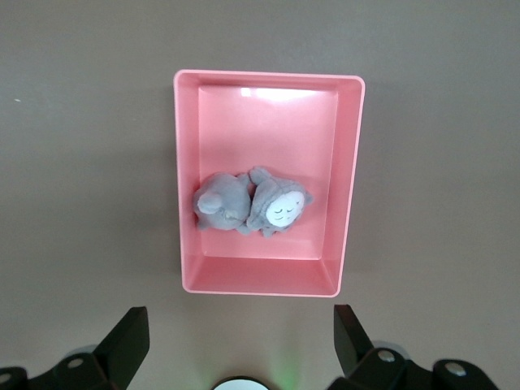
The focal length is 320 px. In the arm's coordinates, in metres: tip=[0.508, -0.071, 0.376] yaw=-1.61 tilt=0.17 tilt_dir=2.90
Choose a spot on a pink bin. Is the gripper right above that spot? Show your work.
Pink bin: at (288, 123)
Where the gripper would land: (260, 171)
Gap right in the image ~ 0.045 m
Gap up in the image ~ 0.075 m
Image right, in the arm's axes = (cos(yaw), sin(yaw)) = (cos(-1.61), sin(-1.61)) = (-0.039, -0.999)
Image up, in the arm's axes = (-sin(yaw), cos(yaw)) = (0.999, -0.039)
Move = gap right * image right + gap up * image up = 0.045 * (-0.039, -0.999) + 0.075 * (0.999, -0.039) = (0.073, -0.048) m
New position = tip + move = (0.508, -0.071) + (0.073, -0.048) = (0.581, -0.119) m
Length of the move = sqrt(0.073**2 + (-0.048)**2) = 0.087 m
Lined up (within 0.02 m)? 0.087 >= 0.02, so no
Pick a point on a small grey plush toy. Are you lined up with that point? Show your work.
Small grey plush toy: at (223, 199)
Where the gripper would land: (260, 171)
Gap right in the image ~ -0.054 m
Gap up in the image ~ -0.031 m
Image right, in the arm's axes = (cos(yaw), sin(yaw)) = (cos(-1.61), sin(-1.61)) = (-0.039, -0.999)
Image up, in the arm's axes = (-sin(yaw), cos(yaw)) = (0.999, -0.039)
Move = gap right * image right + gap up * image up = -0.054 * (-0.039, -0.999) + (-0.031) * (0.999, -0.039) = (-0.029, 0.055) m
New position = tip + move = (0.508, -0.071) + (-0.029, 0.055) = (0.479, -0.016) m
Length of the move = sqrt((-0.029)**2 + 0.055**2) = 0.062 m
Lined up (within 0.02 m)? 0.062 >= 0.02, so no
